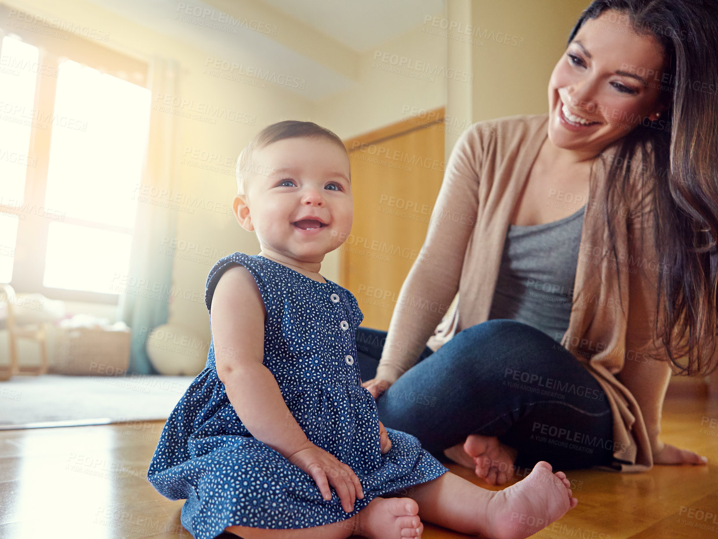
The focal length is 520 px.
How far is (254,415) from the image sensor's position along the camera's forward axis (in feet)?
1.88

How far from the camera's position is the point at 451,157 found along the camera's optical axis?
1.33 m

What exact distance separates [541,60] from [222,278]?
9.13 feet

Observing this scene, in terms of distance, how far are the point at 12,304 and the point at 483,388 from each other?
9.29ft

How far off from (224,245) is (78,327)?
1013 millimetres

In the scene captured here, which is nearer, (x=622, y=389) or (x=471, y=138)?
(x=622, y=389)

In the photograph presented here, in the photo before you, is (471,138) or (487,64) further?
(487,64)

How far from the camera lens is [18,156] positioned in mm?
2811

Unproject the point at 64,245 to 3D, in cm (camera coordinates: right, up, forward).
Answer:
(-176, 14, 309)

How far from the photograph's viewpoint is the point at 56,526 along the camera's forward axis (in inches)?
24.8

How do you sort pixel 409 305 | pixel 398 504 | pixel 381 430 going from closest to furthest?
pixel 398 504, pixel 381 430, pixel 409 305

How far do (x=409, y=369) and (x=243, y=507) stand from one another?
0.64m

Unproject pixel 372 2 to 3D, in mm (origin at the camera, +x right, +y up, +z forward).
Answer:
(74, 1462, 2830)

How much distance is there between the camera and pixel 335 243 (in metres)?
0.73

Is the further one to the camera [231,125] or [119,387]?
[231,125]

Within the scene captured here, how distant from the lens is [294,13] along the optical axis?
2951 millimetres

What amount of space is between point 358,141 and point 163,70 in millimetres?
1436

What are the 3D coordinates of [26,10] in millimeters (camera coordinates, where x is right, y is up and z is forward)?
(-1839, 1432, 2852)

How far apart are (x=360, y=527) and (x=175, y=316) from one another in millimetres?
3196

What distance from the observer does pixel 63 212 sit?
10.0 feet

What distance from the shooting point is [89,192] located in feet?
10.2

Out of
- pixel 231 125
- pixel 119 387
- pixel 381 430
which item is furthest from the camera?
pixel 231 125

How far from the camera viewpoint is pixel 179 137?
11.7 feet
